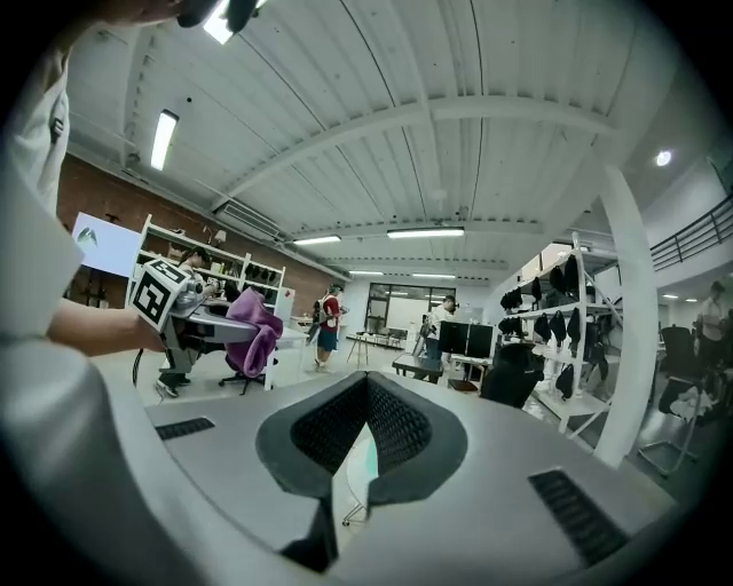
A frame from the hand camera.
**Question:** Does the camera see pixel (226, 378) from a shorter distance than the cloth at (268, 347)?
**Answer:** no

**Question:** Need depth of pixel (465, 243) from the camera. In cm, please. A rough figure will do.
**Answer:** The camera is 324 cm from pixel (465, 243).

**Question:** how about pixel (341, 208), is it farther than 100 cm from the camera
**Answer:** yes

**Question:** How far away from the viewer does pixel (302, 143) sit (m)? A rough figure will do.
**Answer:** I'd say 1.49 m.

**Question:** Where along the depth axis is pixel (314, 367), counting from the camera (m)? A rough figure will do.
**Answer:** About 3.07 m.

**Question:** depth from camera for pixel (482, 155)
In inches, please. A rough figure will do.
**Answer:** Somewhere near 52 in.

